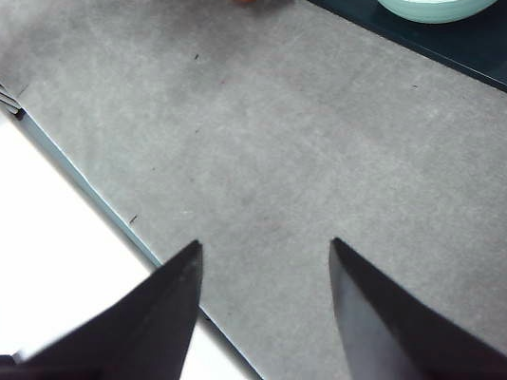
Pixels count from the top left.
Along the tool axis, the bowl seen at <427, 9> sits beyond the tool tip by 19 centimetres.
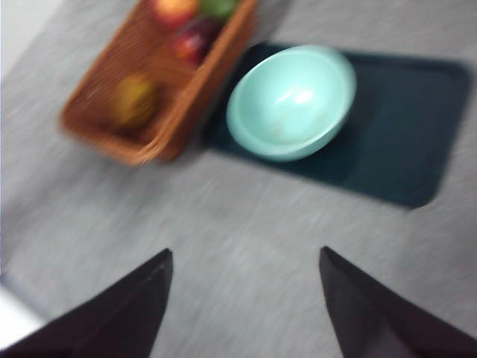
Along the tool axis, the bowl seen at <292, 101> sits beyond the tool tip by 29 centimetres.
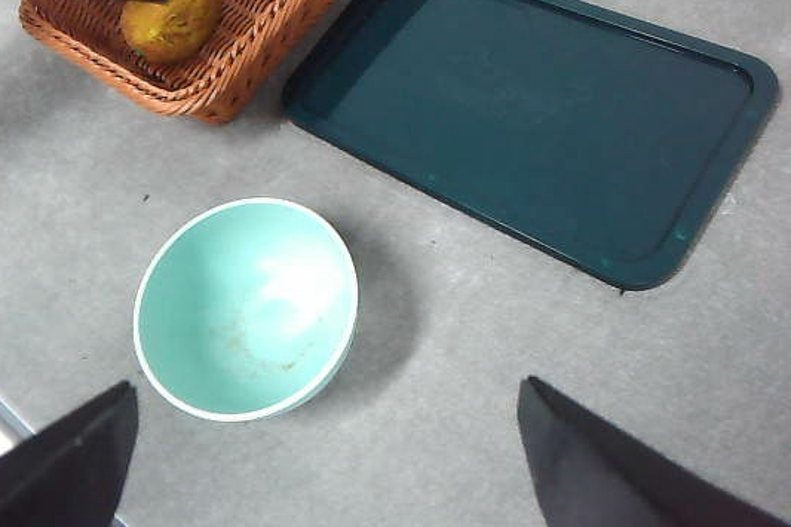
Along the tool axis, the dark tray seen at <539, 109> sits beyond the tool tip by 31 centimetres.
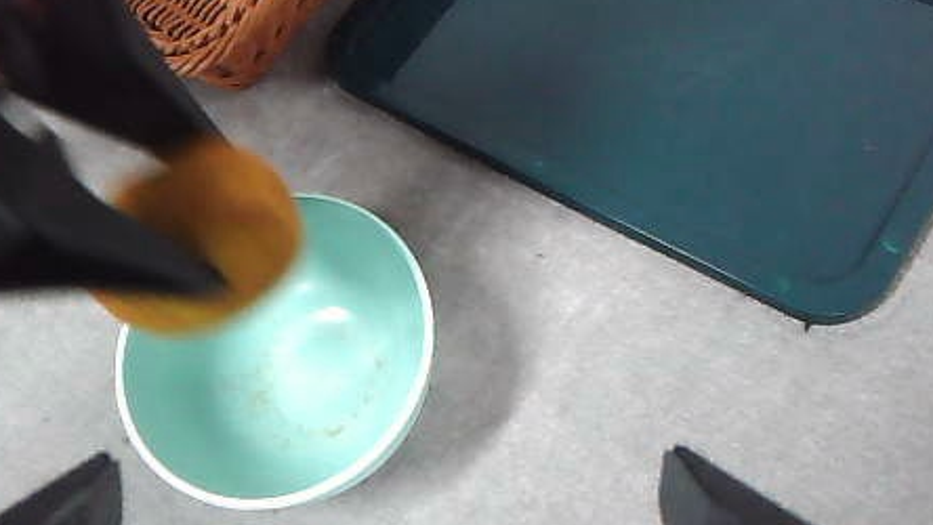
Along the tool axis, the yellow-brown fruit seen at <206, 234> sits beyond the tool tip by 15 centimetres.
